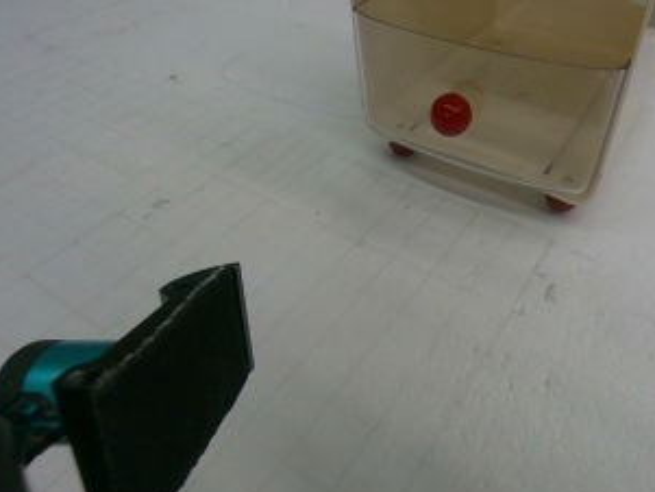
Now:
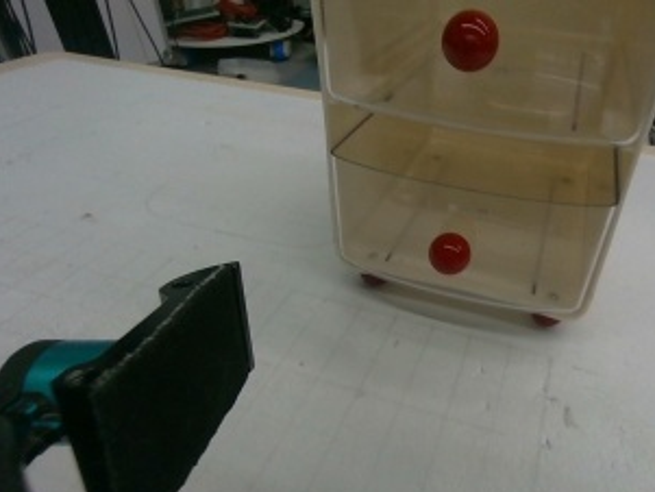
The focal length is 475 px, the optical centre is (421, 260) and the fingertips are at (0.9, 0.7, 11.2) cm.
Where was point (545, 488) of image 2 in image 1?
[503, 345]
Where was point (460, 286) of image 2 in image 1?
[468, 156]
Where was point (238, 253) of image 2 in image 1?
[288, 118]
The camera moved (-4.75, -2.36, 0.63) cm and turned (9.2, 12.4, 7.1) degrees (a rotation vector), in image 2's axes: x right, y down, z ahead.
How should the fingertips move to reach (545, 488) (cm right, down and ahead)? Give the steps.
Same point in image 1: (503, 345)
Lens distortion: small
With the camera's turn undone = (503, 345) rotated by (-9.2, -12.4, -7.1) degrees = (416, 420)
Shift in x = 416 - 545 = -129 px
Pixels from centre = 416 - 421 = -5 px
Depth = (focal length × move right - pixels from centre × move ahead) / shift = (475 × (-4.75) - (-5) × 0.63) / (-129) = (-2256.25 - (-3.15)) / (-129) = -2253.1 / (-129) = 17.5 cm
Right of the camera = (x - centre x) × depth / focal length = (545 - 421) × 17.5 / 475 = 4.6 cm
Down from the camera = (y - centre y) × depth / focal length = (488 - 260) × 17.5 / 475 = 8.4 cm
From the fingertips = (right, down, depth) - fingertips = (4.6, 8.4, 17.5) - (0.9, 0.7, 11.2) = (3.7, 7.7, 6.3) cm
Between the fingers? no
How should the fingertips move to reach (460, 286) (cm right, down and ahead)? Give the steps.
Same point in image 1: (468, 156)
Lens distortion: small
With the camera's turn undone = (468, 156) rotated by (-9.2, -12.4, -7.1) degrees = (357, 235)
Shift in x = 357 - 460 = -103 px
Pixels from centre = 357 - 421 = -64 px
Depth = (focal length × move right - pixels from centre × move ahead) / shift = (475 × (-4.75) - (-64) × 0.63) / (-103) = (-2256.25 - (-40.32)) / (-103) = -2215.93 / (-103) = 21.5 cm
Right of the camera = (x - centre x) × depth / focal length = (460 - 421) × 21.5 / 475 = 1.8 cm
Down from the camera = (y - centre y) × depth / focal length = (286 - 260) × 21.5 / 475 = 1.2 cm
From the fingertips = (right, down, depth) - fingertips = (1.8, 1.2, 21.5) - (0.9, 0.7, 11.2) = (0.9, 0.5, 10.3) cm
Between the fingers? no
